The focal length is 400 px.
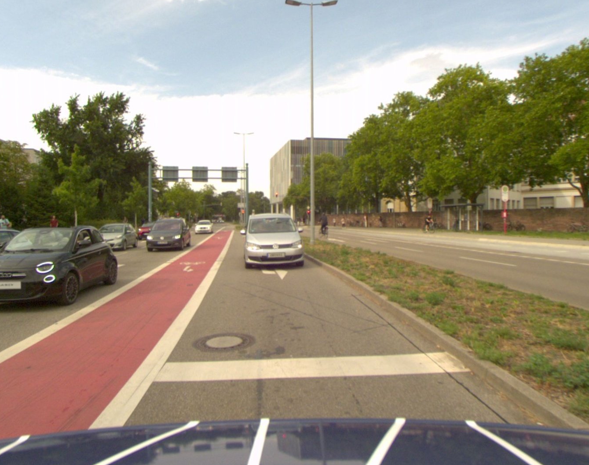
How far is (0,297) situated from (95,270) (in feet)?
6.96

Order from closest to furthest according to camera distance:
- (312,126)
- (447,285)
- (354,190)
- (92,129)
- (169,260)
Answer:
(447,285) < (169,260) < (312,126) < (92,129) < (354,190)

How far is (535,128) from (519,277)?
31.5 metres

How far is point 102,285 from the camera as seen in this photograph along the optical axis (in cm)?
902

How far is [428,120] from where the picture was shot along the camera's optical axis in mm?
45242

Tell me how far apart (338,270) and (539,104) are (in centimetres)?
3103

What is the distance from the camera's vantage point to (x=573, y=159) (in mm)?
34664

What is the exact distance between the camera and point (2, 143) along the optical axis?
37024mm

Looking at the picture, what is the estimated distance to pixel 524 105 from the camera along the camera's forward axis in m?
36.6

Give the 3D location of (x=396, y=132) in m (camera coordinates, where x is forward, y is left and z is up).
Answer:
(51.01, -12.64, 12.66)

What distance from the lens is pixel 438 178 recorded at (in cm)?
4095

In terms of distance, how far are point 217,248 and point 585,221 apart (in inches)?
1301

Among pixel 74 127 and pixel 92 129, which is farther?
pixel 74 127

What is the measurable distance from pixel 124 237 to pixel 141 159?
3425 cm

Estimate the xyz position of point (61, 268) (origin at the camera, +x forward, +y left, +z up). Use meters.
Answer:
(7.17, 4.37, -0.66)

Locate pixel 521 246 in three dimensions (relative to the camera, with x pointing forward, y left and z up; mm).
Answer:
(22253, -11901, -696)

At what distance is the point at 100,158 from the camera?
4828 centimetres

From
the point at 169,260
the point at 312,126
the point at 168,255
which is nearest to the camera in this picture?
the point at 169,260

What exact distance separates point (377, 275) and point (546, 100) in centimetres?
3212

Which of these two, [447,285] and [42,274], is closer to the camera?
[42,274]

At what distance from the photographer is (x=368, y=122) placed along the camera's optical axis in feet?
192

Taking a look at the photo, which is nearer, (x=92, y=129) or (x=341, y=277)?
(x=341, y=277)

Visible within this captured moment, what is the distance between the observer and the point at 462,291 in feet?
25.1
